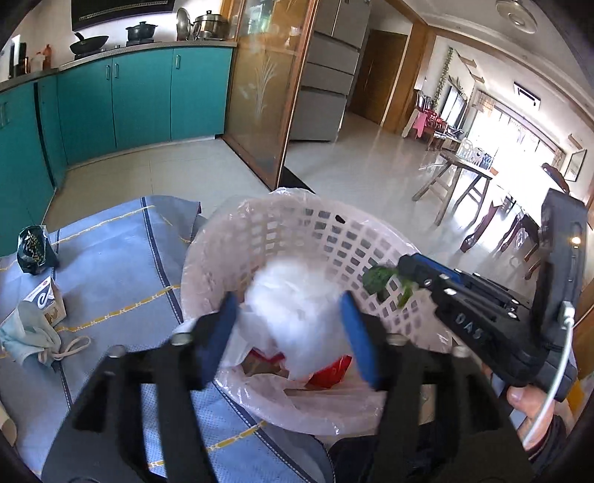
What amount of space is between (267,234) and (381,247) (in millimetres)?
163

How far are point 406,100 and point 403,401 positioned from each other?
4.579 meters

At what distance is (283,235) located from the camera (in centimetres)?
30.3

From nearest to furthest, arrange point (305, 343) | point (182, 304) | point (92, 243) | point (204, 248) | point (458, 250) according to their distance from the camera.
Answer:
1. point (305, 343)
2. point (182, 304)
3. point (204, 248)
4. point (92, 243)
5. point (458, 250)

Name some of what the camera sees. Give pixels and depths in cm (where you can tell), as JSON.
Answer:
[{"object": "small printed carton", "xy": [45, 303]}, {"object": "cord", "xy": [75, 355]}, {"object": "blue-grey cloth", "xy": [111, 260], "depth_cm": 21.9}]

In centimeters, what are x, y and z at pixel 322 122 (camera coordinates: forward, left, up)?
(188.4, -31.5, 106.6)

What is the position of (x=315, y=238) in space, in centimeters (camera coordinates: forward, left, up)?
(32.7, -4.0, 0.1)

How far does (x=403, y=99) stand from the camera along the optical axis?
3.212 meters

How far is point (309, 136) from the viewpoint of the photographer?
1928 millimetres

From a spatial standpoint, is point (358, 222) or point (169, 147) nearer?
point (358, 222)

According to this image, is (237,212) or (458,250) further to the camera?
(458,250)

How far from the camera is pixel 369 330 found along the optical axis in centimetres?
8.5

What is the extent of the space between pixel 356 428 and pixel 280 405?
56 mm

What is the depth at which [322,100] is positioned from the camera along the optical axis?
1.701 m

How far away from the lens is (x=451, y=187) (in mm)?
1243

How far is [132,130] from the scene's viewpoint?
1.192m

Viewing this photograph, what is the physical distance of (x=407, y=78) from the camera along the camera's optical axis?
2957 mm

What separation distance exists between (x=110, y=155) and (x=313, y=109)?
5.507ft
